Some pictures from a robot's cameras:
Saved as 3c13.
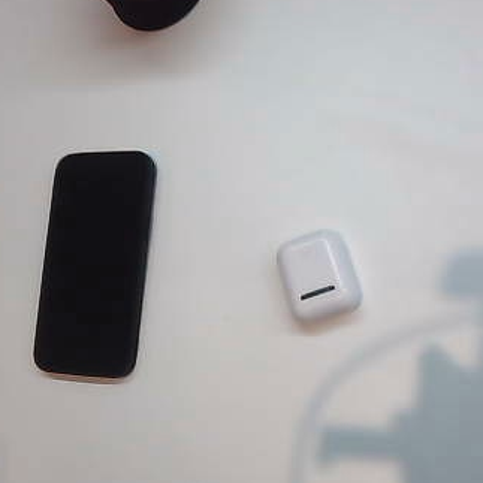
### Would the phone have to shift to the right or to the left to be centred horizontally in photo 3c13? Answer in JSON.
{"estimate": "right"}

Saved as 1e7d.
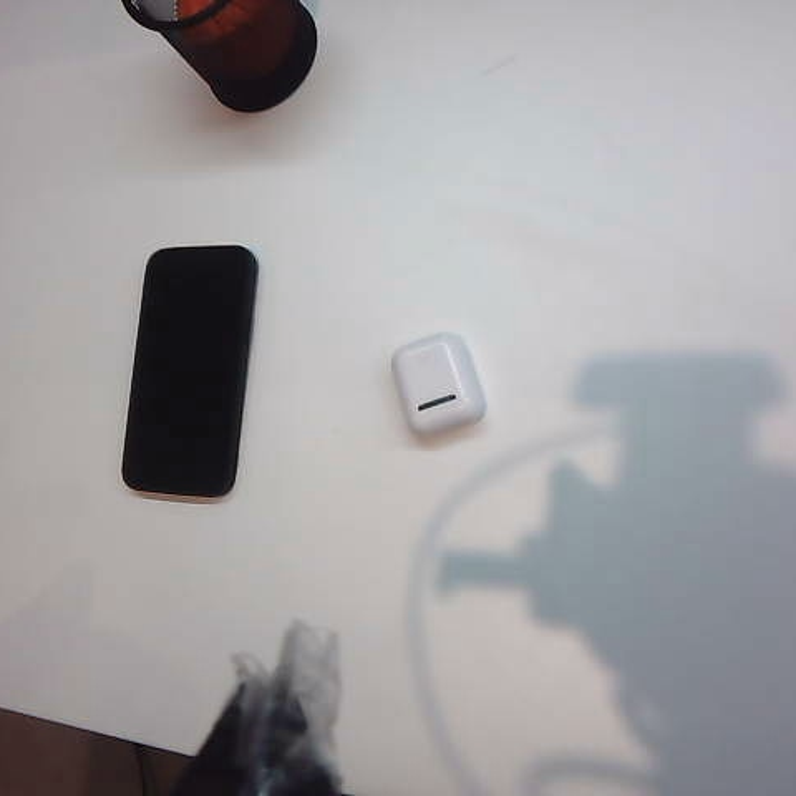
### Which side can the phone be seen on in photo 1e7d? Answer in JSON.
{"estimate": "left"}

